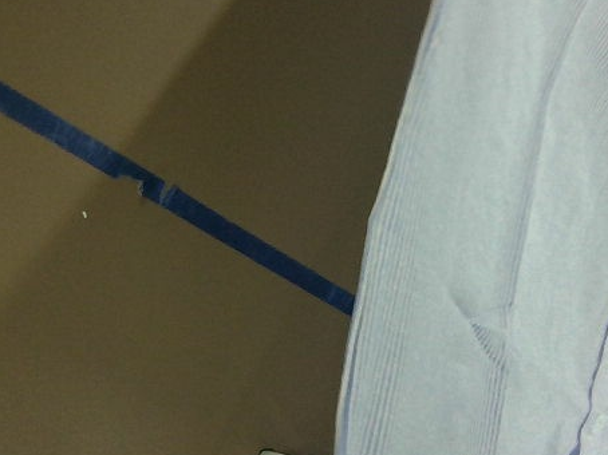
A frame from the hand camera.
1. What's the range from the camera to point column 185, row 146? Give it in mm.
Seen from the camera, point column 185, row 146 lies at a depth of 255mm.
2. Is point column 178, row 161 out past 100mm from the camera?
Yes.
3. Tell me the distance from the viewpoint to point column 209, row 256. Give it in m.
From where the picture was taken, point column 209, row 256 is about 0.271m away.
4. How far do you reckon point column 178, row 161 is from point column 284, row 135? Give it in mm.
The Euclidean distance from point column 178, row 161 to point column 284, row 135 measures 47mm.
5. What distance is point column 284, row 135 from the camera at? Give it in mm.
From where the picture was taken, point column 284, row 135 is about 270mm away.
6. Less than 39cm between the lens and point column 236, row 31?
Yes.
